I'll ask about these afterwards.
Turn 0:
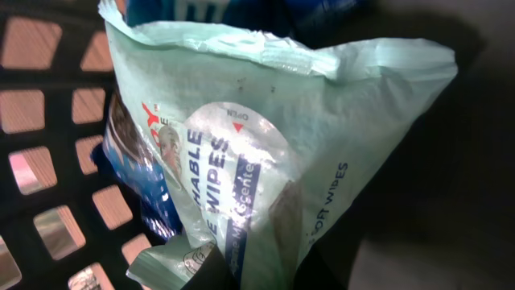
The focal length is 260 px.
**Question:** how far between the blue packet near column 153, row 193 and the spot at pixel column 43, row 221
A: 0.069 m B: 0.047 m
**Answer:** B

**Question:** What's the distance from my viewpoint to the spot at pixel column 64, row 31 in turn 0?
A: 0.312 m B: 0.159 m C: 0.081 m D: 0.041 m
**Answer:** C

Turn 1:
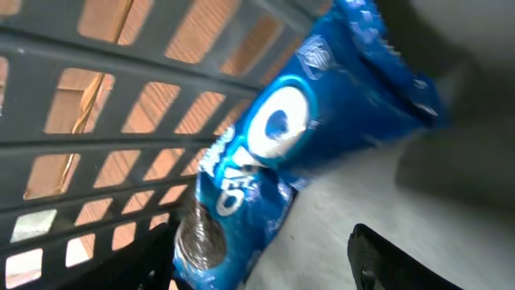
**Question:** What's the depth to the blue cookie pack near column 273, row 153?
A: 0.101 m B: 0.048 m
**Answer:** A

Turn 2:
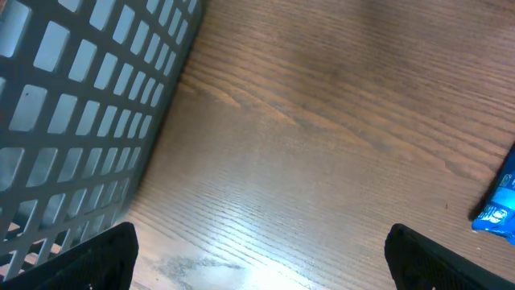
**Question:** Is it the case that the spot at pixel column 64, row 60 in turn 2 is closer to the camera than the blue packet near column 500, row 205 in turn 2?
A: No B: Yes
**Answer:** B

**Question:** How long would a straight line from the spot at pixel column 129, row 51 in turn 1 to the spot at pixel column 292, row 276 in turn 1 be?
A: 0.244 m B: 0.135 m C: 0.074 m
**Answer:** B

